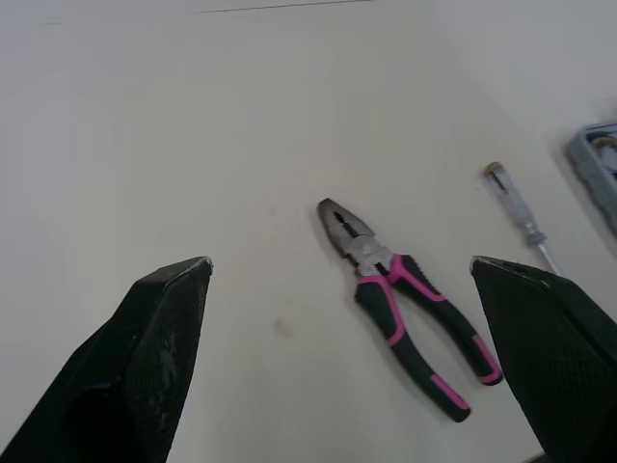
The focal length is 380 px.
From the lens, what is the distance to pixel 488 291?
96mm

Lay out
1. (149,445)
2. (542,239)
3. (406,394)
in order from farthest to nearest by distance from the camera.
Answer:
(542,239) → (406,394) → (149,445)

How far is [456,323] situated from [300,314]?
9.7 centimetres

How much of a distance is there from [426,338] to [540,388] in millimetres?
176

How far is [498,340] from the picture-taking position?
90mm

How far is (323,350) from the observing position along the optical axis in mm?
231

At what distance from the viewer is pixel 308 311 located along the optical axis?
0.787ft

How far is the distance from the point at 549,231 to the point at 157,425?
31.2 centimetres

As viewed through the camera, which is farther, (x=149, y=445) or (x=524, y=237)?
(x=524, y=237)

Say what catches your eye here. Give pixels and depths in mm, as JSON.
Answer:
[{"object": "pliers", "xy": [379, 302], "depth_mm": 230}]

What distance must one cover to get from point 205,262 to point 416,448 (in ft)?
0.608

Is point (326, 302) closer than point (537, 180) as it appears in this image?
Yes

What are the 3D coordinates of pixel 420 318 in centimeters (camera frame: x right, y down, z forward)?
(7.1, 5.6, 24.7)

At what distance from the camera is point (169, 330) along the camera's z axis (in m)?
0.072

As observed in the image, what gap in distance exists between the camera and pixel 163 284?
74 millimetres

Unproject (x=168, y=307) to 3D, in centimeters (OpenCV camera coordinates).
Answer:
(-2.7, 1.4, 7.1)

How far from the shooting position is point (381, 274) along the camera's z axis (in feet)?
0.809

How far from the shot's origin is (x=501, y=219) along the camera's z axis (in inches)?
11.44
